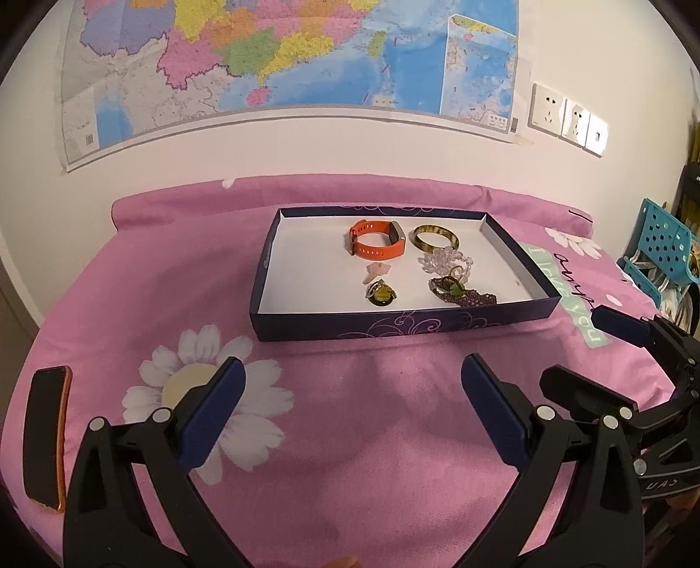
**Question:** Tell me the distance between the navy tray seen at (393, 326) and the wall map seen at (284, 57). Measure in cm.
**Answer:** 38.7 centimetres

**Question:** Let me know the depth of the wall map seen at (284, 57). Measure in cm.
**Answer:** 27.7 centimetres

**Question:** Quick one: depth of the small green pendant seen at (380, 294), in cm?
**Answer:** 24.5 centimetres

